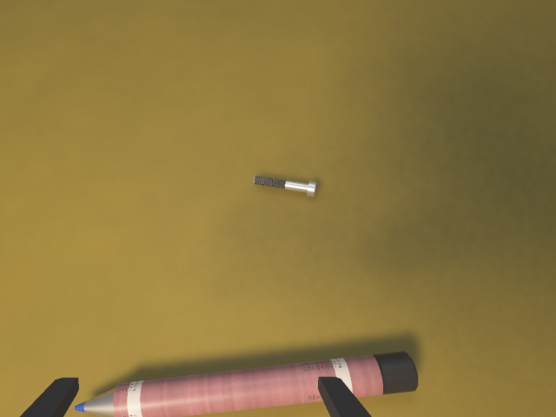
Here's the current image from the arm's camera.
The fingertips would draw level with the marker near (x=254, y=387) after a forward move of 1.6in.
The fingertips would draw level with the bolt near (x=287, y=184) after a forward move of 4.2in.
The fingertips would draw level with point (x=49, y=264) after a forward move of 4.0in.
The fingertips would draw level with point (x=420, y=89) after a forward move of 5.6in.
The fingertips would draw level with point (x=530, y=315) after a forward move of 2.3in.
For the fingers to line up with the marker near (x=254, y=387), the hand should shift 0.8in to the right.
